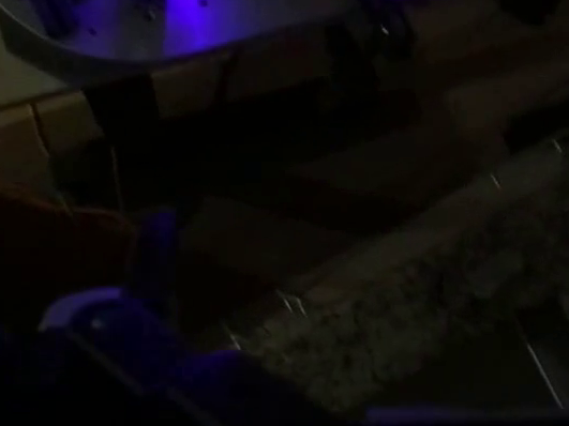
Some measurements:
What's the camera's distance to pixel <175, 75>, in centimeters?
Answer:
Estimated at 163.1cm.
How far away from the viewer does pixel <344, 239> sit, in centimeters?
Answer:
Around 162.2cm.
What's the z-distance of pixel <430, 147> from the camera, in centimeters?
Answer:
It's roughly 166.1cm from the lens.
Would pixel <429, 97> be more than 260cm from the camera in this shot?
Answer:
No
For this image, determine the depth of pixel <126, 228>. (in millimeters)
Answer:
1572mm or so.
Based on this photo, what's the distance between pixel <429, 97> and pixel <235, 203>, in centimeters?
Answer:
About 47.1cm, straight-line.
